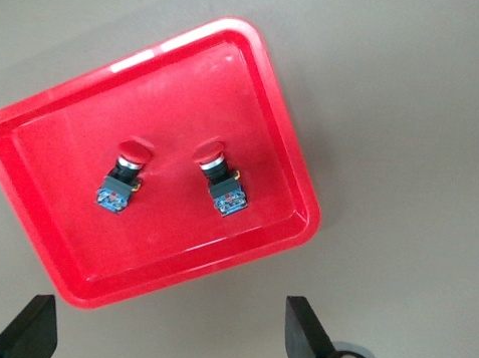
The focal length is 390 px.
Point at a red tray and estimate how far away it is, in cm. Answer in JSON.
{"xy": [175, 104], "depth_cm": 43.6}
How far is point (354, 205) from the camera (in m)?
0.45
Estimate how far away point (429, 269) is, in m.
0.47
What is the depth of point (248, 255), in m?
0.45
